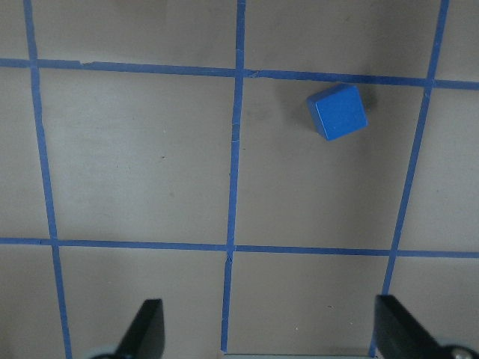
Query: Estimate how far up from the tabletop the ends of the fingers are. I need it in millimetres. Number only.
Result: 306
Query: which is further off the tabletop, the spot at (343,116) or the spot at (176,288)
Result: spot at (343,116)
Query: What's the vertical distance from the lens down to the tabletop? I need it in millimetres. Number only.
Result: 440
